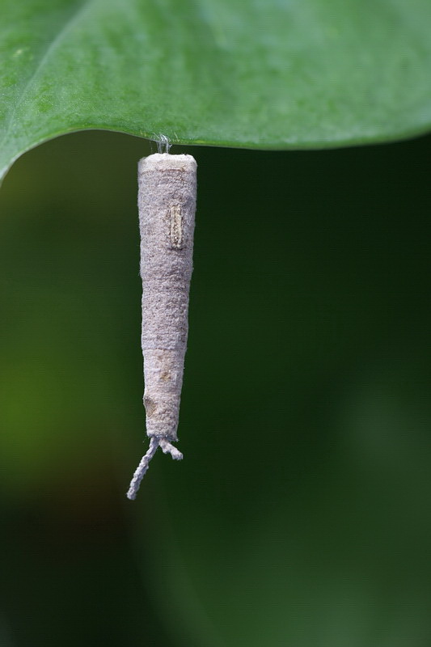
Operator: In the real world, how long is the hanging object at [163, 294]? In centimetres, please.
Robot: about 3.2 cm
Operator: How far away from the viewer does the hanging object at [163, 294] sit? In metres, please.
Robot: about 0.100 m
